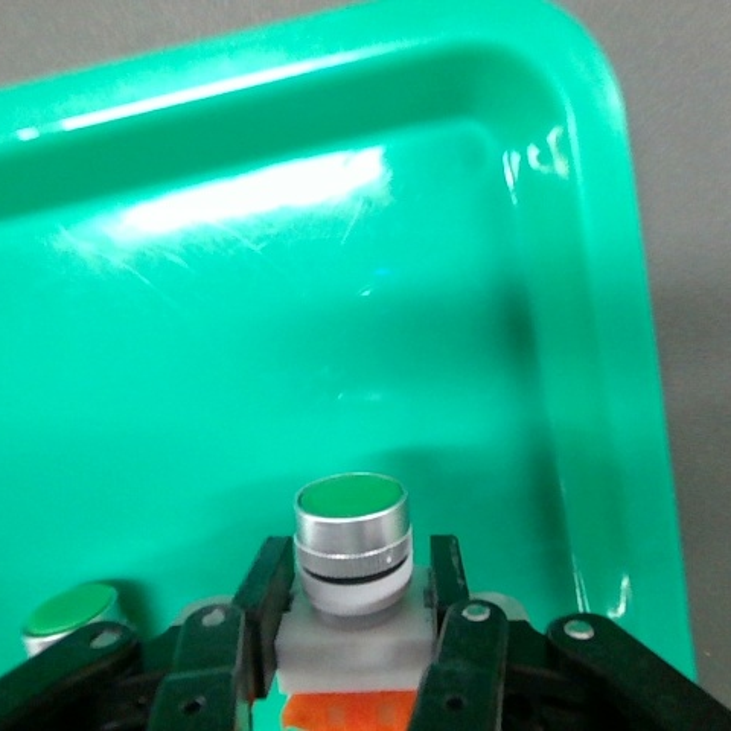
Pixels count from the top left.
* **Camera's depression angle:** 78°
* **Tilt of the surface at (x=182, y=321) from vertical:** 90°
